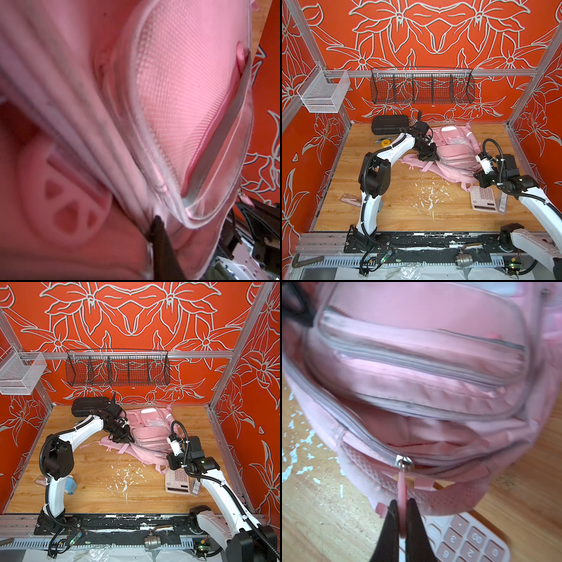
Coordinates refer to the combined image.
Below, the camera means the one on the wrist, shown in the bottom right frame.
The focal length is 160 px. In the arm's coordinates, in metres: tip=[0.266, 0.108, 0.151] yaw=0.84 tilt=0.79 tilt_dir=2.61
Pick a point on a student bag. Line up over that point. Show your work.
Student bag: at (426, 354)
Going straight down, the gripper lands at: (419, 484)
Gap right in the image ≈ 0.021 m
Gap up in the image ≈ 0.118 m
Image right, in the arm's axes = (cos(yaw), sin(yaw)) = (cos(0.84), sin(0.84)) = (0.667, 0.745)
Image up, in the arm's axes = (-sin(yaw), cos(yaw)) = (-0.745, 0.667)
Move = gap right × image right + gap up × image up = 0.021 × (0.667, 0.745) + 0.118 × (-0.745, 0.667) = (-0.074, 0.094) m
New position = tip + move = (0.266, 0.108) + (-0.074, 0.094) = (0.192, 0.202) m
Distance to move = √((-0.074)² + 0.094²) = 0.120 m
Lined up already (within 0.02 m)? 0.120 ≥ 0.02, so no
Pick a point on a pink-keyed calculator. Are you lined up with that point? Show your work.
Pink-keyed calculator: at (470, 541)
Going straight down, the gripper lands at: (419, 484)
Gap right in the image ≈ 0.059 m
Gap up in the image ≈ -0.056 m
Image right, in the arm's axes = (cos(yaw), sin(yaw)) = (cos(0.84), sin(0.84)) = (0.667, 0.745)
Image up, in the arm's axes = (-sin(yaw), cos(yaw)) = (-0.745, 0.667)
Move = gap right × image right + gap up × image up = 0.059 × (0.667, 0.745) + (-0.056) × (-0.745, 0.667) = (0.081, 0.007) m
New position = tip + move = (0.266, 0.108) + (0.081, 0.007) = (0.347, 0.115) m
Distance to move = √(0.081² + 0.007²) = 0.081 m
Lined up (within 0.02 m)? 0.081 ≥ 0.02, so no
